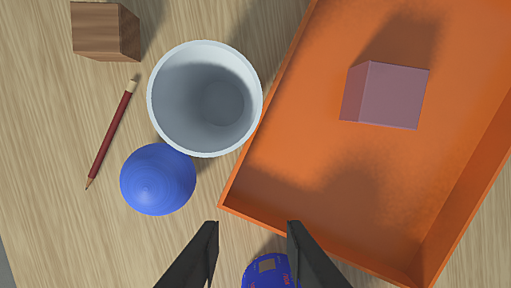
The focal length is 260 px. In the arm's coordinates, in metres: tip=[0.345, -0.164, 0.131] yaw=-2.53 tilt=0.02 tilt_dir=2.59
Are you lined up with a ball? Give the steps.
Ball: at (157, 179)
Where the gripper would land: (251, 169)
Offset right in the image ≈ -0.076 m
Offset up in the image ≈ 0.006 m (measured parallel to the ground, though from here the point appears below the landing spot)
Image right, in the arm's axes = (cos(yaw), sin(yaw)) = (cos(-2.53), sin(-2.53)) = (-0.819, -0.574)
Image up, in the arm's axes = (-sin(yaw), cos(yaw)) = (0.574, -0.819)
Move = offset right × image right + offset up × image up = -0.076 × (-0.819, -0.574) + 0.006 × (0.574, -0.819) = (0.066, 0.039) m
Target = tip + move = (0.345, -0.164) + (0.066, 0.039) = (0.411, -0.125) m
Distance to move = √(0.066² + 0.039²) = 0.077 m
Lined up (within 0.02 m)? 0.077 ≥ 0.02, so no
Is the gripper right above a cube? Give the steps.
Cube: at (384, 94)
Where the gripper would land: (251, 169)
Offset right in the image ≈ 0.110 m
Offset up in the image ≈ 0.075 m
Image right, in the arm's axes = (cos(yaw), sin(yaw)) = (cos(-2.53), sin(-2.53)) = (-0.819, -0.574)
Image up, in the arm's axes = (-sin(yaw), cos(yaw)) = (0.574, -0.819)
Move = offset right × image right + offset up × image up = 0.110 × (-0.819, -0.574) + 0.075 × (0.574, -0.819) = (-0.047, -0.125) m
Target = tip + move = (0.345, -0.164) + (-0.047, -0.125) = (0.298, -0.289) m
Distance to move = √((-0.047)² + (-0.125)²) = 0.134 m
Lined up (within 0.02 m)? 0.134 ≥ 0.02, so no
